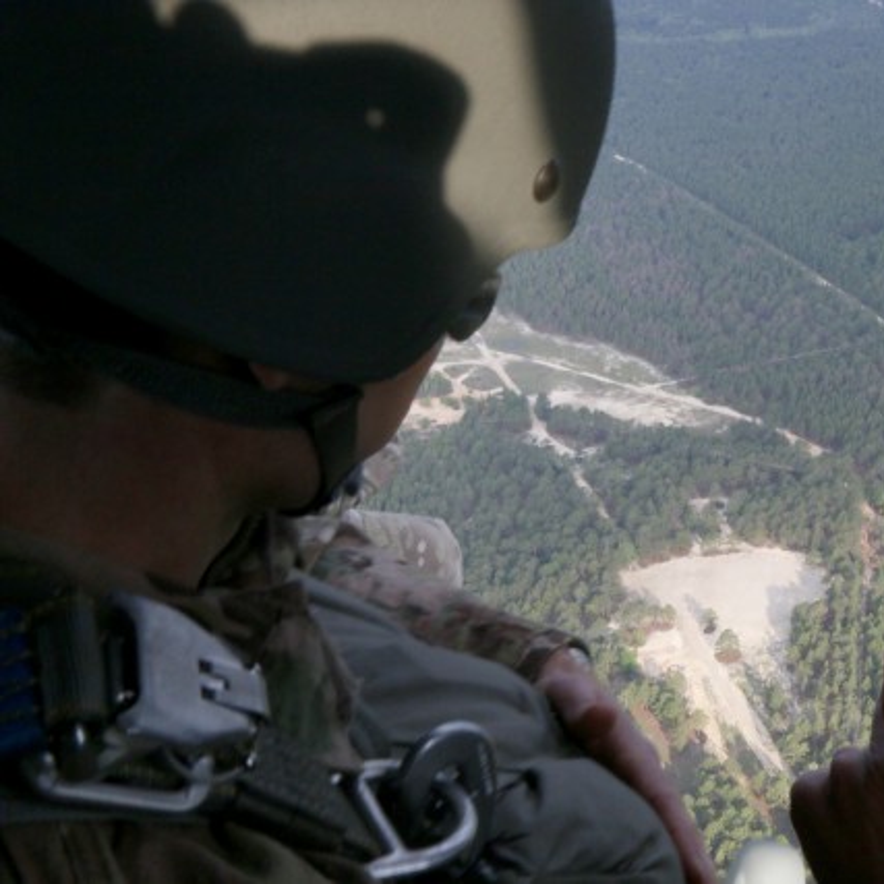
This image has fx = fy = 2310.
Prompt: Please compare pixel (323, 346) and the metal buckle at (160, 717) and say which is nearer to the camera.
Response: metal buckle at (160, 717)

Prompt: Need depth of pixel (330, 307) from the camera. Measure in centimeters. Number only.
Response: 106.3

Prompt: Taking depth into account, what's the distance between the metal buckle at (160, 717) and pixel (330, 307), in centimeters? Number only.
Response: 24.1

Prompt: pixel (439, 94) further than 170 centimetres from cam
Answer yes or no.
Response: no

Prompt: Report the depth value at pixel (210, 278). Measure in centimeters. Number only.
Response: 102.1

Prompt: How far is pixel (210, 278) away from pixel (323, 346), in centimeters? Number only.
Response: 6.7

